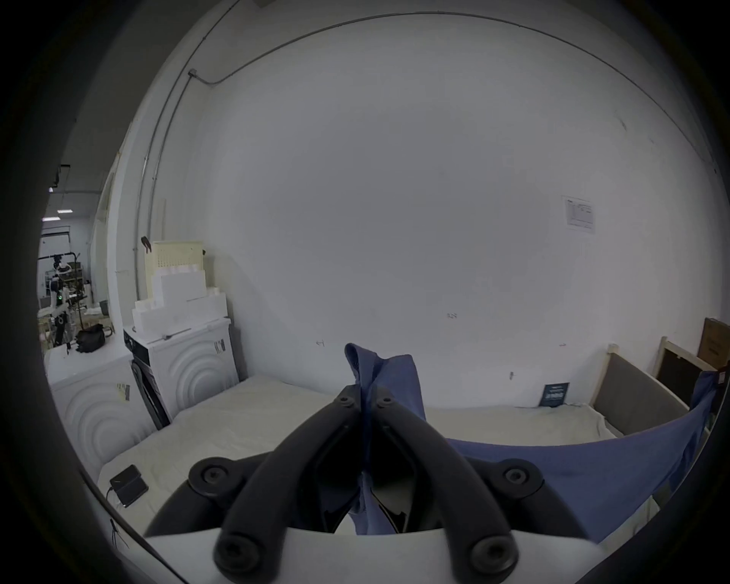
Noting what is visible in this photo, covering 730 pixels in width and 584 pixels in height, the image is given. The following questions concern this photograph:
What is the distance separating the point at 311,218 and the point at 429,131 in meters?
0.713

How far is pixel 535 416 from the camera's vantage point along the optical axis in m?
0.693

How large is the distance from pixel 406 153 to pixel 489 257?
0.587 meters

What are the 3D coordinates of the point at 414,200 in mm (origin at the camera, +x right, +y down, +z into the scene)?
(210, -398, 860)

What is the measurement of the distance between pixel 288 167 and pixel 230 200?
0.501m

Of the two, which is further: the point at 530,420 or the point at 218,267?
the point at 218,267

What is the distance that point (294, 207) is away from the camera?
1027mm

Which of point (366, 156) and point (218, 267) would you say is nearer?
point (366, 156)

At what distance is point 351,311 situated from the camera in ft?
3.329

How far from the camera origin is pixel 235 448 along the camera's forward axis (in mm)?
573

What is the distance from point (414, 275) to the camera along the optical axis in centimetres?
90.8

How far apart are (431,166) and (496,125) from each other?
420 millimetres

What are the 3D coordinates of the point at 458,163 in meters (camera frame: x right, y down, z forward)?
(0.404, -0.567, 0.777)

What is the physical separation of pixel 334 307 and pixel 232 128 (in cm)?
154.9

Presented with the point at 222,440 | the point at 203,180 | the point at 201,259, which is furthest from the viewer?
the point at 203,180

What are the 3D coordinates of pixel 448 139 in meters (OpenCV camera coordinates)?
(0.376, -0.695, 0.768)

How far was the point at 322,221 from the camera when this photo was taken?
3.259 feet

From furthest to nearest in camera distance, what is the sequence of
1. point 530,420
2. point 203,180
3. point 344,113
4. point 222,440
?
point 203,180 > point 344,113 > point 530,420 > point 222,440

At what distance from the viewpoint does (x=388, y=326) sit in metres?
0.972

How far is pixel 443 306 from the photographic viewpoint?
889mm

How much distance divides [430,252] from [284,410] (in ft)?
3.158

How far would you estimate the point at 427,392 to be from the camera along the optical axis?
0.952 m
